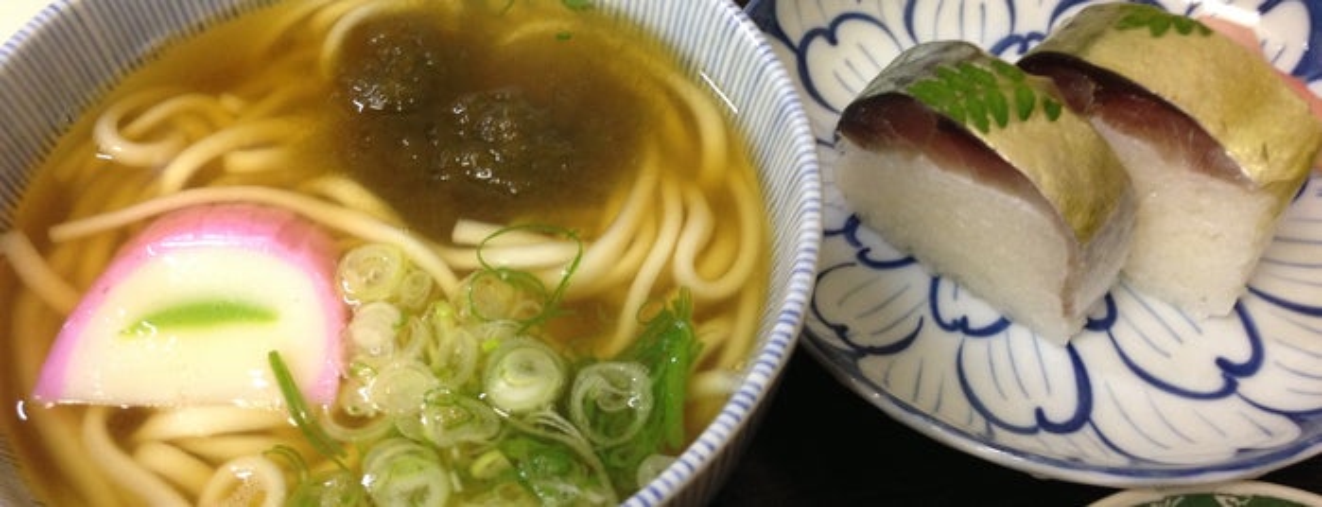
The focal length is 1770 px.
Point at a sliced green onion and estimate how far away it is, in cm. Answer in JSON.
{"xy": [301, 409], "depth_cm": 29.1}
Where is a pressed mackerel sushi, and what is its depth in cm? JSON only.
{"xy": [988, 182], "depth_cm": 35.8}
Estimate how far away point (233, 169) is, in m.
0.327
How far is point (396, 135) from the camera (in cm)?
33.3
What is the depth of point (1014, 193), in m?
0.355
